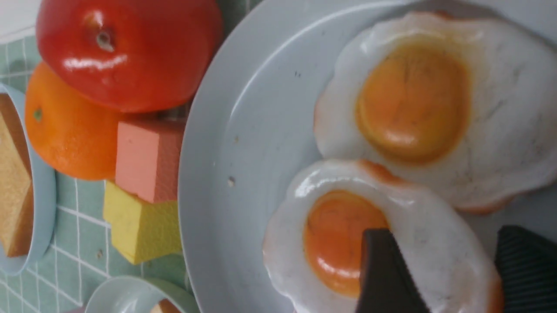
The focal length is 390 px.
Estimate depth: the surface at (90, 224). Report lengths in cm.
31.7
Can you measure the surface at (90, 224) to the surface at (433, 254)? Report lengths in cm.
28.2
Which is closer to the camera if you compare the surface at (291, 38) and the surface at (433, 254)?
surface at (433, 254)
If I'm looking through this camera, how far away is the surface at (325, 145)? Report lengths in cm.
15.8
